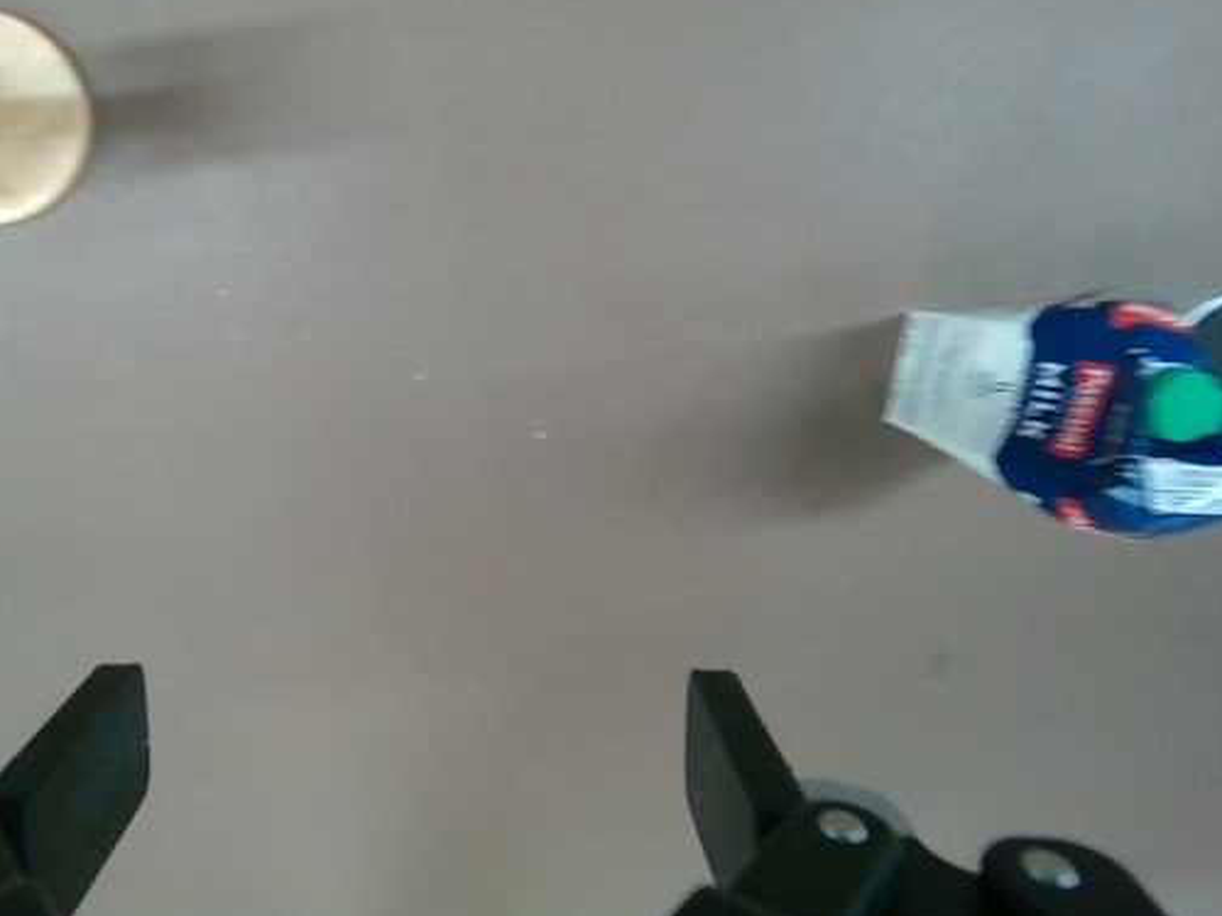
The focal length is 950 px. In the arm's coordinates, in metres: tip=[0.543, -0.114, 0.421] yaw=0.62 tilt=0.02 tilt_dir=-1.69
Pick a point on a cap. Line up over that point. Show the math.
Cap: at (1188, 407)
Spot straight below the gripper: (469, 399)
Error right in the picture ~ 0.309 m
Error up in the picture ~ 0.015 m
Picture right, in the arm's axes = (cos(yaw), sin(yaw)) = (cos(0.62), sin(0.62)) = (0.814, 0.581)
Picture up, in the arm's axes = (-sin(yaw), cos(yaw)) = (-0.581, 0.814)
Move = error right * picture right + error up * picture up = 0.309 * (0.814, 0.581) + 0.015 * (-0.581, 0.814) = (0.243, 0.192) m
Goal = tip + move = (0.543, -0.114) + (0.243, 0.192) = (0.786, 0.078) m
Distance to move = sqrt(0.243**2 + 0.192**2) = 0.310 m
Already lined up (within 0.02 m)? 0.310 >= 0.02, so no
